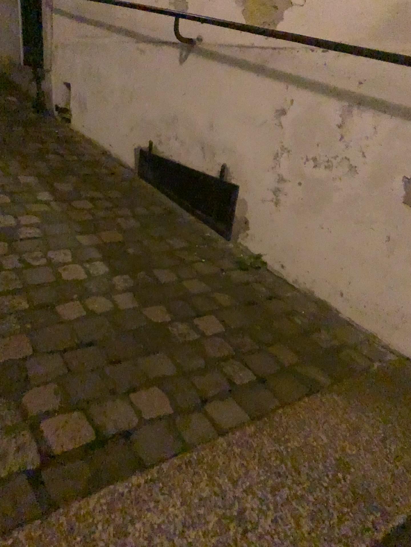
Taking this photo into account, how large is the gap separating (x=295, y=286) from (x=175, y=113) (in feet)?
3.41

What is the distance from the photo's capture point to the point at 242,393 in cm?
121

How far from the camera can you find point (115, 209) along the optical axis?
2047 millimetres

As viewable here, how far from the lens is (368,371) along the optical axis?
1368 mm

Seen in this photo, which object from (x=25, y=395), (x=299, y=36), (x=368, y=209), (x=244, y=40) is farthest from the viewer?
(x=244, y=40)

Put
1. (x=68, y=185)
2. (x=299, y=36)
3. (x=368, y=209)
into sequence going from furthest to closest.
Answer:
(x=68, y=185), (x=299, y=36), (x=368, y=209)

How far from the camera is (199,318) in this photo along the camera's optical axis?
1.46 metres

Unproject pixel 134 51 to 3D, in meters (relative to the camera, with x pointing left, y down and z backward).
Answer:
(0.36, -1.13, -2.37)

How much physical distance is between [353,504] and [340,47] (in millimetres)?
1269

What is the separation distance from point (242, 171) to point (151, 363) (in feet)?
3.20

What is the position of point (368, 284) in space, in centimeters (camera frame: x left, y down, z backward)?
(-55, 6, -152)

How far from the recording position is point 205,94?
1989mm

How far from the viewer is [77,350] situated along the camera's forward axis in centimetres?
123

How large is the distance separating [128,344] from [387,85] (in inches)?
42.2

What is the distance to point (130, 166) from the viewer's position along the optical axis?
101 inches

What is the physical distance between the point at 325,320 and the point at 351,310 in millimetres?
99

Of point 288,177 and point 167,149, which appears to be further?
point 167,149

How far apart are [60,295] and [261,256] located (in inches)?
33.1

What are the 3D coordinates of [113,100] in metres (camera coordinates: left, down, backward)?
(0.52, -0.96, -2.61)

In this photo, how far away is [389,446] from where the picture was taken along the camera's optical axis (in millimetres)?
1128

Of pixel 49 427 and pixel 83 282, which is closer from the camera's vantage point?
pixel 49 427

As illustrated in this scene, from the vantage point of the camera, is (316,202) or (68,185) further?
(68,185)

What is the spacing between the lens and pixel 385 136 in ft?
4.52
